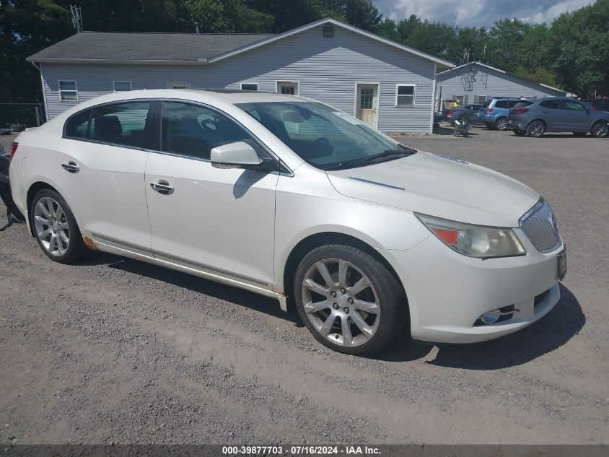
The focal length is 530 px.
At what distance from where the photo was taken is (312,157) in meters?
3.84

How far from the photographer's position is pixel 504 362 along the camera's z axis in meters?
3.51

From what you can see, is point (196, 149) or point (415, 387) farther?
point (196, 149)

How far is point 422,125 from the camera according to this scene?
2567 centimetres

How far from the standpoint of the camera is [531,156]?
1478 centimetres

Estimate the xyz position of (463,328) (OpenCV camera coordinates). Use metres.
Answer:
(0.97, 0.61, 3.22)

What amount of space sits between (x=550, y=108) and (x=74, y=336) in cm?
2345

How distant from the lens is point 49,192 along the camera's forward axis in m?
5.11

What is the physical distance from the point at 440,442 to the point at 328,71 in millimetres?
23559

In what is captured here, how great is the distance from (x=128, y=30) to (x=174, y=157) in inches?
1529

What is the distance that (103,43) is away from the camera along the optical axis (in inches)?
1023

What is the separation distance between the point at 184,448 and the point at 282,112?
2.66 m

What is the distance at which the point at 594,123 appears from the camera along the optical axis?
75.8 ft

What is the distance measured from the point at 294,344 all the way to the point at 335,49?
22713 mm

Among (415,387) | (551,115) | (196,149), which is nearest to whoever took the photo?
(415,387)

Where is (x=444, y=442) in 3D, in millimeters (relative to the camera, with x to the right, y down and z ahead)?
(729, 1110, 2750)

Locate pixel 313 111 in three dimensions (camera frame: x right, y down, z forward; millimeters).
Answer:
(79, -1021, 4621)

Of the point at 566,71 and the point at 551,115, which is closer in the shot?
the point at 551,115

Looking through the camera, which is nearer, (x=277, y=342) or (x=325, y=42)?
(x=277, y=342)

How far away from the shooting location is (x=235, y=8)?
43910 mm

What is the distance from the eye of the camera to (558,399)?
10.1 feet

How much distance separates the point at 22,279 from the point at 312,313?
2.99 meters

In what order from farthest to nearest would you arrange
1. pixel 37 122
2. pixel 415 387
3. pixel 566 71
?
pixel 566 71 → pixel 37 122 → pixel 415 387
